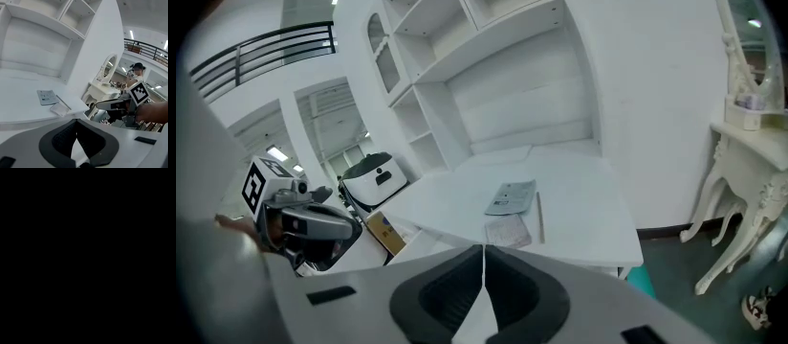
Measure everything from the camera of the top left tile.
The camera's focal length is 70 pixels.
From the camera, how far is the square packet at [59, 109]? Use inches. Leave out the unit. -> 13.1
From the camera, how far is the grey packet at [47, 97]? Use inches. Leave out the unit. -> 15.5
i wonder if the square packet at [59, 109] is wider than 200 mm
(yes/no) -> No.
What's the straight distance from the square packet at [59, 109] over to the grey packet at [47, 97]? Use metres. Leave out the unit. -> 0.126
